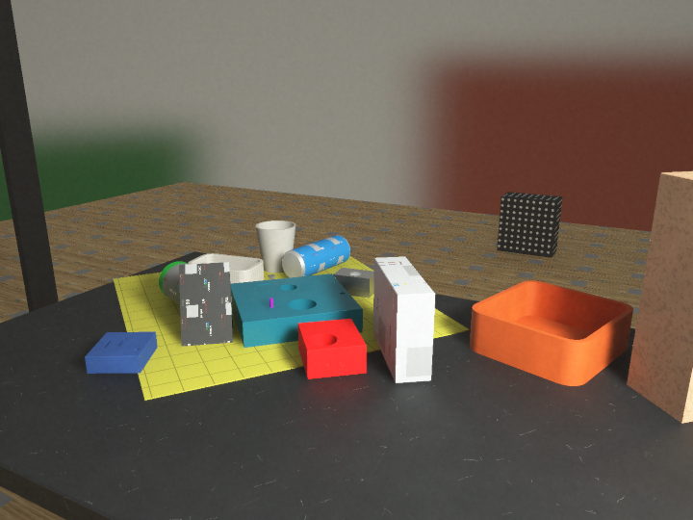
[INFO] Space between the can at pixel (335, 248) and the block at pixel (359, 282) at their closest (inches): 2
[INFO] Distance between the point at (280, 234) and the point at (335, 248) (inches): 4
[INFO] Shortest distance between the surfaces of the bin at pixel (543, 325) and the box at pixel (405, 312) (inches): 3
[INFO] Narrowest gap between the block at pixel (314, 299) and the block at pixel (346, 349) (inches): 1
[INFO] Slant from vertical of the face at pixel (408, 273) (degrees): 90
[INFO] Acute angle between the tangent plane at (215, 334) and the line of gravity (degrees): 29
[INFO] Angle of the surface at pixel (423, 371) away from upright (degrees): 0
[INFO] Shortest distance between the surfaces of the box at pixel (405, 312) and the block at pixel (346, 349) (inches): 1
